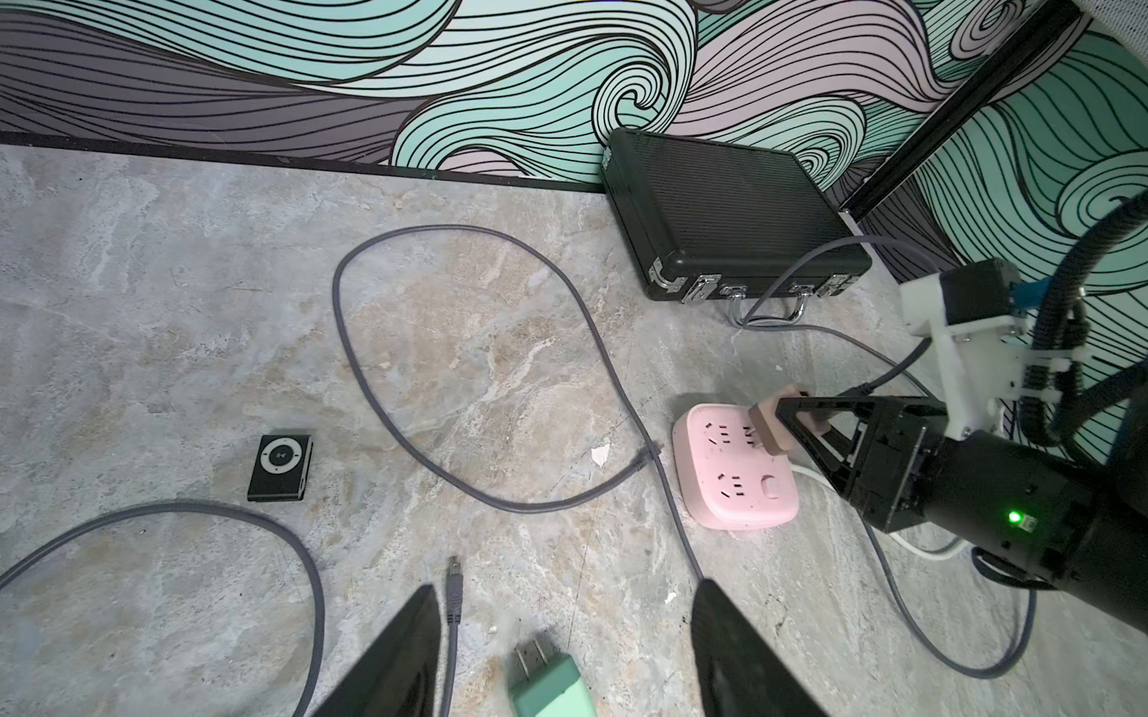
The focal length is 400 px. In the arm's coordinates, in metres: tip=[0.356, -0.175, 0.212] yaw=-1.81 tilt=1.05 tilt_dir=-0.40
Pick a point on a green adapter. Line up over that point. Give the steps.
Green adapter: at (549, 682)
Spot straight below the gripper: (482, 622)
Gap right in the image ≈ 0.039 m
Gap up in the image ≈ -0.030 m
Image right, in the arm's axes = (cos(yaw), sin(yaw)) = (cos(-1.81), sin(-1.81)) = (-0.237, -0.972)
Image up, in the arm's axes = (-sin(yaw), cos(yaw)) = (0.972, -0.237)
Move = gap right × image right + gap up × image up = 0.039 × (-0.237, -0.972) + (-0.030) × (0.972, -0.237) = (-0.038, -0.031) m
Target = tip + move = (0.356, -0.175) + (-0.038, -0.031) = (0.318, -0.206) m
Length of the move = √((-0.038)² + (-0.031)²) = 0.049 m
Already lined up (within 0.02 m)? 0.049 ≥ 0.02, so no
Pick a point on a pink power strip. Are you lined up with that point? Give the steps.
Pink power strip: at (738, 491)
Spot straight below the gripper: (482, 622)
Gap right in the image ≈ 0.192 m
Gap up in the image ≈ 0.085 m
Image right, in the arm's axes = (cos(yaw), sin(yaw)) = (cos(-1.81), sin(-1.81)) = (-0.237, -0.972)
Image up, in the arm's axes = (-sin(yaw), cos(yaw)) = (0.972, -0.237)
Move = gap right × image right + gap up × image up = 0.192 × (-0.237, -0.972) + 0.085 × (0.972, -0.237) = (0.037, -0.207) m
Target = tip + move = (0.356, -0.175) + (0.037, -0.207) = (0.393, -0.382) m
Length of the move = √(0.037² + (-0.207)²) = 0.210 m
Lined up (within 0.02 m)? 0.210 ≥ 0.02, so no
